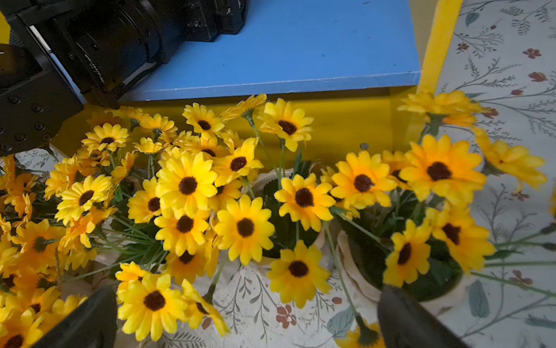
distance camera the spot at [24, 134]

18 centimeters

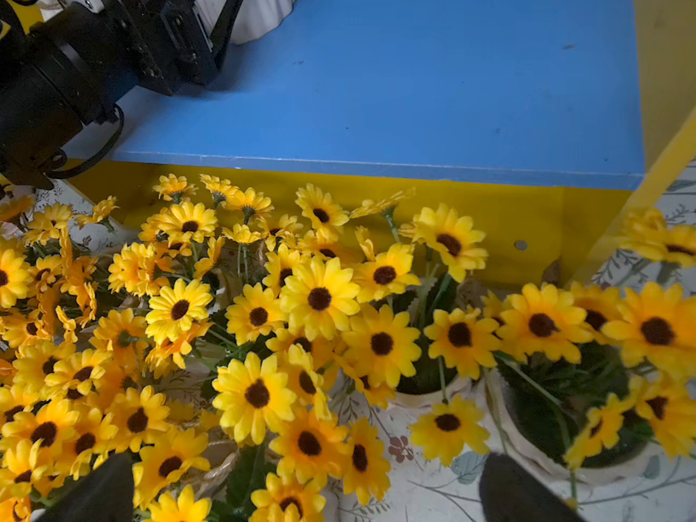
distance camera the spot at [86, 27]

23 centimeters

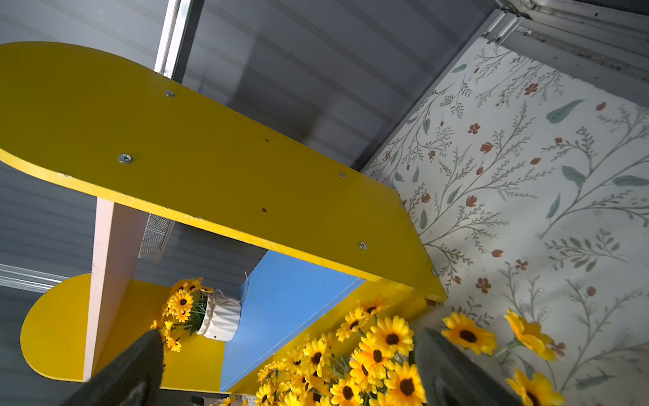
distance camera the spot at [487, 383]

7 centimeters

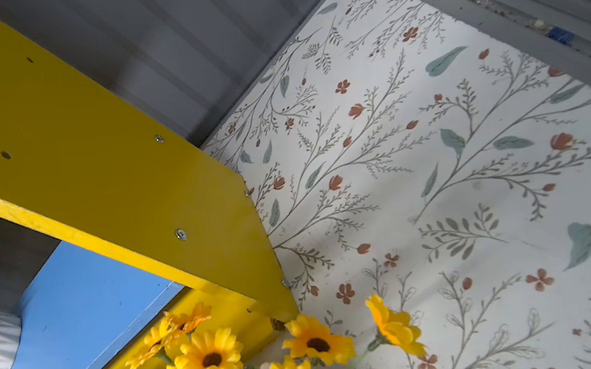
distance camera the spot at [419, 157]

36 centimeters

